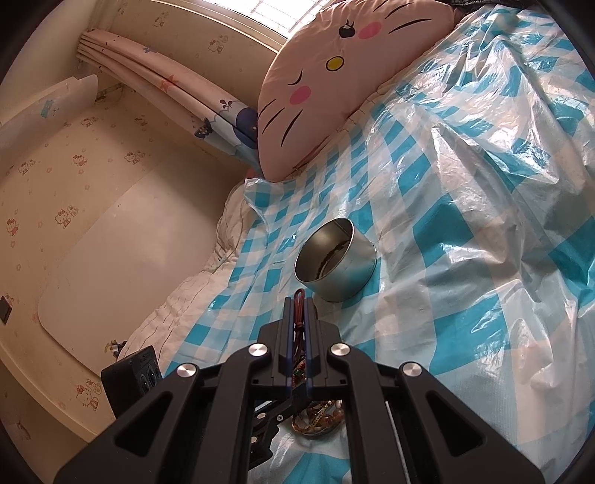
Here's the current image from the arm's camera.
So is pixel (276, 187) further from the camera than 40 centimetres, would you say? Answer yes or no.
Yes.
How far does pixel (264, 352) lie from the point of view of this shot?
In this image, the depth of pixel (264, 352) is roughly 7.6 centimetres.
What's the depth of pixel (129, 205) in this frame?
The camera depth at pixel (129, 205) is 83.9 centimetres.
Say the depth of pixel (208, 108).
Seen from the camera, pixel (208, 108) lies at a depth of 89.0 centimetres.
